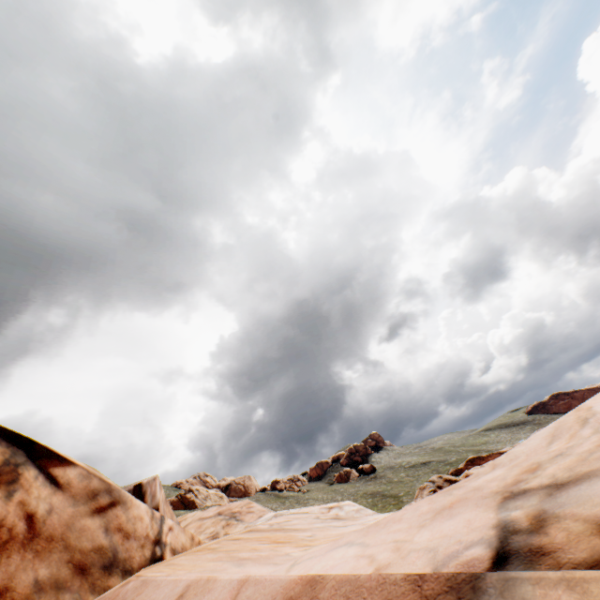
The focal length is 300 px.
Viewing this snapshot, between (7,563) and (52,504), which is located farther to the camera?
(52,504)

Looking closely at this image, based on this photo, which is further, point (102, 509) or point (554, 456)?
point (102, 509)

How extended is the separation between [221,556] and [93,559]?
8.99 feet

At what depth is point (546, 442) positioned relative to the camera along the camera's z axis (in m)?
3.65

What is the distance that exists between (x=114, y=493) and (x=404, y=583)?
7.26 m

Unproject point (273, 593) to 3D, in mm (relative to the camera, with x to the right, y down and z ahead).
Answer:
(-197, 2164, 2209)

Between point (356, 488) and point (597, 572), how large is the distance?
92.9 metres

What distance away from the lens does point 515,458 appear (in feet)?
12.3

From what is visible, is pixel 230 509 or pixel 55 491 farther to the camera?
pixel 230 509

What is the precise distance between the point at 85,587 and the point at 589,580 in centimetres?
711

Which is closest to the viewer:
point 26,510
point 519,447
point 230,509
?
point 519,447

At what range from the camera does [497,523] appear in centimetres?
237

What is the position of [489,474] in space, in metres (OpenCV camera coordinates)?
(2.36, 2.17, 3.72)

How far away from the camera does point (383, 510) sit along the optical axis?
61.2m

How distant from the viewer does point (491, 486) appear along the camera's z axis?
332cm

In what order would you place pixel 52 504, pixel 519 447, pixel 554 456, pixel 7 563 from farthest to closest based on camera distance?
pixel 52 504
pixel 7 563
pixel 519 447
pixel 554 456

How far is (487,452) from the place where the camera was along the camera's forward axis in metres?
78.9

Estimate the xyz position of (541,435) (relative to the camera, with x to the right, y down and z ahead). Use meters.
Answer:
(3.09, 1.74, 3.85)

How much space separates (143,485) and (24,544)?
682cm

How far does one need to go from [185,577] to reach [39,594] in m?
3.45

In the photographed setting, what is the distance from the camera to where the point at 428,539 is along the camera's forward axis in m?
2.62

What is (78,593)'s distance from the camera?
4898mm

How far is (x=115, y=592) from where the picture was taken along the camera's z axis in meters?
3.63
